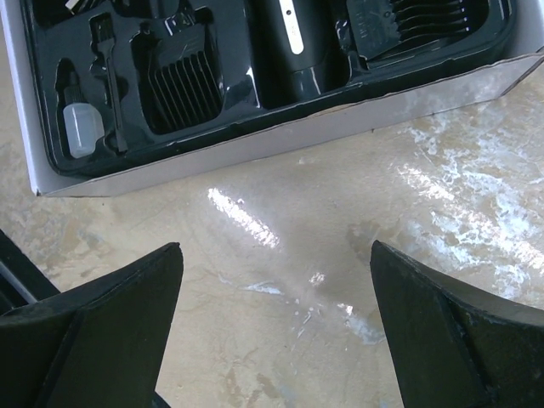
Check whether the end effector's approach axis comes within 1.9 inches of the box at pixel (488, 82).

No.

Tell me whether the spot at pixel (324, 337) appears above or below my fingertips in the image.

Below.

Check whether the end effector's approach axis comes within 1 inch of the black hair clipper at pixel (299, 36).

No.

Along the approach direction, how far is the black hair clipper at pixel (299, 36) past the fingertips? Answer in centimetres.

About 9.4 centimetres.

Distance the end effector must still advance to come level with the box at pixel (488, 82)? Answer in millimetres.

About 60 millimetres.

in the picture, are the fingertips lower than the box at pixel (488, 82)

Yes.

